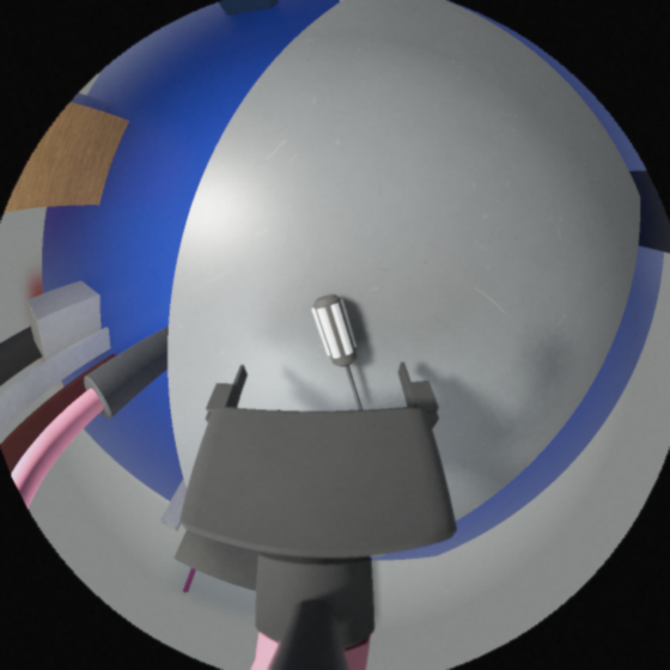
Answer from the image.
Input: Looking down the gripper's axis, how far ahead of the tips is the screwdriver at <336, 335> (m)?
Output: The screwdriver at <336, 335>: 0.008 m.
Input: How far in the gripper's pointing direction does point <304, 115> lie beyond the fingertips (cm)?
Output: Estimated 7.3 cm.
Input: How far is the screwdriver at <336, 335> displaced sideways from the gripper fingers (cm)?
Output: Should be 1.1 cm right.
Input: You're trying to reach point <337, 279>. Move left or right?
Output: Right, that's it.
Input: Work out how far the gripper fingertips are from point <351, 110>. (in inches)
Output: 7.5 in away.
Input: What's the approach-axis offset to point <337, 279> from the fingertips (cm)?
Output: It's 3.6 cm.
